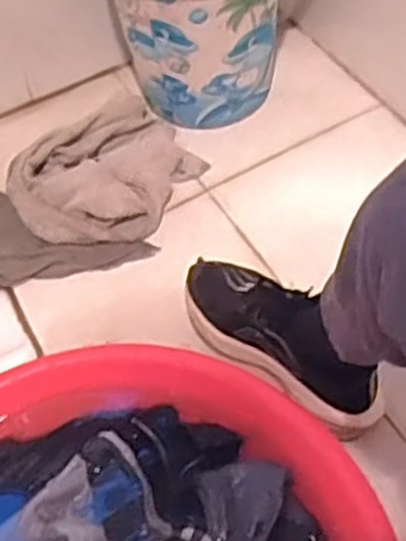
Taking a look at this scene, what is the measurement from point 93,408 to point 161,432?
2.68 inches

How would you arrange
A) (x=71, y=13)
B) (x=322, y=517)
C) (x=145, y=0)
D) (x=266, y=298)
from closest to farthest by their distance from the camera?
(x=322, y=517) → (x=266, y=298) → (x=145, y=0) → (x=71, y=13)

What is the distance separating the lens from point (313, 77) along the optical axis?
1175 millimetres

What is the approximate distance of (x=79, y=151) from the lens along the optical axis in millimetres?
1069

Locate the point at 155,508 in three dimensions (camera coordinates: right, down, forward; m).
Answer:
(-0.041, 0.207, 0.706)

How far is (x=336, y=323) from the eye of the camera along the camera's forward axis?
655mm

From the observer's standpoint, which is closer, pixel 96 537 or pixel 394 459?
pixel 96 537

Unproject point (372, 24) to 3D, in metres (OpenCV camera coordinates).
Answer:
(0.243, -0.353, 1.052)

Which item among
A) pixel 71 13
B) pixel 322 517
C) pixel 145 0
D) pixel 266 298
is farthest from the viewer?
pixel 71 13

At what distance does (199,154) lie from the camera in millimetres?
1115

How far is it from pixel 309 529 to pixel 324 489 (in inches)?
1.48

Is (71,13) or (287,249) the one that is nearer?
(287,249)

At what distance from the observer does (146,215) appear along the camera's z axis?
102.4cm

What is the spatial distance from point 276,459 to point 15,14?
2.421 ft

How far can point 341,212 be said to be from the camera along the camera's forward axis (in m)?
1.05

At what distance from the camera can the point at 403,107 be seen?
1068mm

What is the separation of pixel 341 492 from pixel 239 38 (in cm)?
60.2

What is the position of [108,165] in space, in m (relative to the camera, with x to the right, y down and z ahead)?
(-0.126, -0.142, 1.018)

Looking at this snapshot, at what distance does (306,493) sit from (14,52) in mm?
773

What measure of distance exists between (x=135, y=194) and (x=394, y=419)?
1.439 feet

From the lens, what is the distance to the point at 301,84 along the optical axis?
1167 millimetres

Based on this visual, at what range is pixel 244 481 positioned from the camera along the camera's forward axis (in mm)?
691
